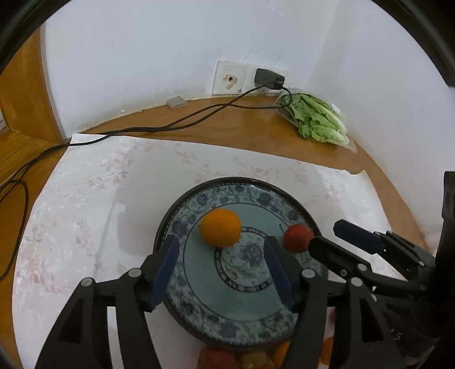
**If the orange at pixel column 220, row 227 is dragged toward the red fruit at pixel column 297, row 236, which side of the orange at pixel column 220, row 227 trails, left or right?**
left

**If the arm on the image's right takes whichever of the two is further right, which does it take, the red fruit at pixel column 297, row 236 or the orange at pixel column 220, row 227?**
the red fruit

